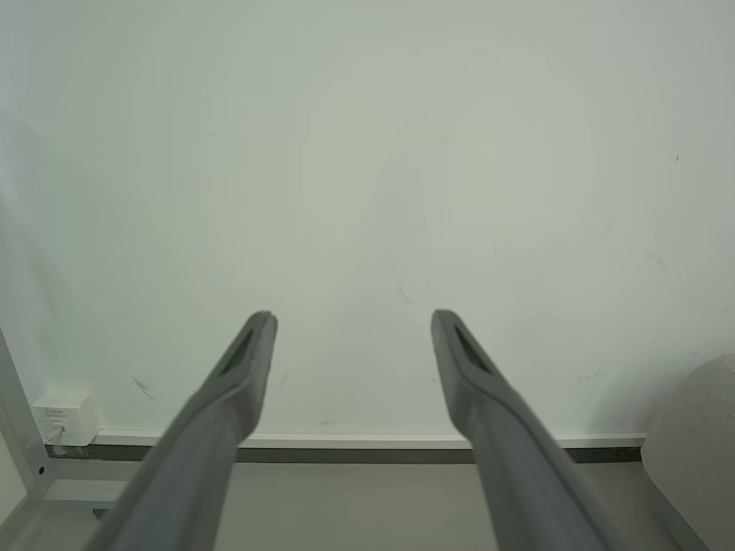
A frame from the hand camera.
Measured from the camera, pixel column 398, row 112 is 0.544 m away.
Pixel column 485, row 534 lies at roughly 0.600 m from the camera.
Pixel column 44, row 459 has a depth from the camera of 0.545 m.
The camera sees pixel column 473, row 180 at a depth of 0.581 m.
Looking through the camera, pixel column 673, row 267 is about 0.648 m away.
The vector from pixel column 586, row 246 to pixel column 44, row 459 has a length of 0.930 m.
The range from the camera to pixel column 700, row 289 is 0.664 m.
